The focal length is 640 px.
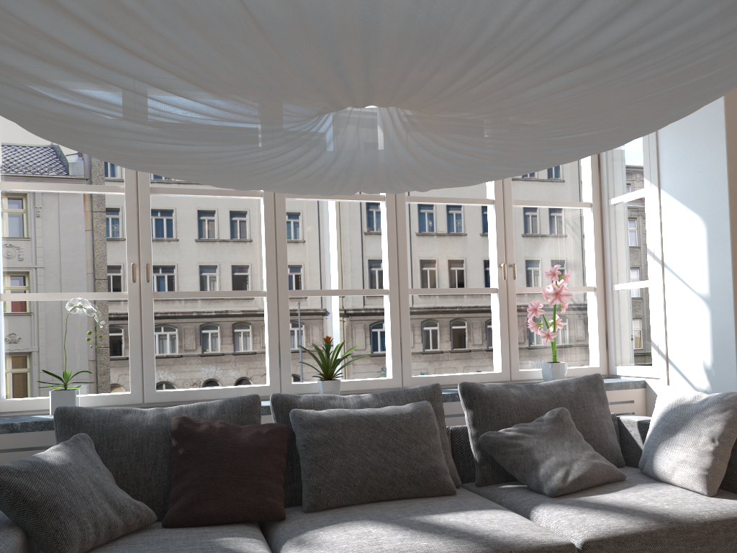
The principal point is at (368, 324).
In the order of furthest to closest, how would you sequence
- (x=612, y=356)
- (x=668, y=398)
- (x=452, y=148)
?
(x=612, y=356) → (x=668, y=398) → (x=452, y=148)

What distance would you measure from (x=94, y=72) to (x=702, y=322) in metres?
3.26

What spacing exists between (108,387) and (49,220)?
604 inches

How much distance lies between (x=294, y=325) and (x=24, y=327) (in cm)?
2298

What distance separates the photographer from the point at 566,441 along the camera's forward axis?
288 cm

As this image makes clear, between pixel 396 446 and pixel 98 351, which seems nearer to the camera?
pixel 396 446

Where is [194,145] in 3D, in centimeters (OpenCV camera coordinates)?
(-29, -30, 105)

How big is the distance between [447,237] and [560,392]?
50932 millimetres

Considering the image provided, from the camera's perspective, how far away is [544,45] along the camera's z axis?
2.50 ft

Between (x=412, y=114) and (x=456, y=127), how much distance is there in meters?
0.10

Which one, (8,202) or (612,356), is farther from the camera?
(8,202)

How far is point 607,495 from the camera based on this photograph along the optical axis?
2587 mm

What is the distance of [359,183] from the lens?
1.37 meters

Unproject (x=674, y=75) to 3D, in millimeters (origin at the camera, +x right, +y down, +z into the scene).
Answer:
(431, -351, 897)

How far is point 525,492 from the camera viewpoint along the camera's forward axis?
8.89 feet

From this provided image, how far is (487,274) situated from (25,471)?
51687 mm

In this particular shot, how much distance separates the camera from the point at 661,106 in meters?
1.02

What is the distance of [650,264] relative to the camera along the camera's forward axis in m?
3.63

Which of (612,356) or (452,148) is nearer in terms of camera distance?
(452,148)

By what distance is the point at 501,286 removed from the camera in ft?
12.4

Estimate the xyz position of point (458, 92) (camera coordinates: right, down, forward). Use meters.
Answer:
(0.12, -0.32, 0.88)

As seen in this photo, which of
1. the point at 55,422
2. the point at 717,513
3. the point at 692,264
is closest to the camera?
the point at 717,513

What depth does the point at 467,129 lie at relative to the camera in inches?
41.9
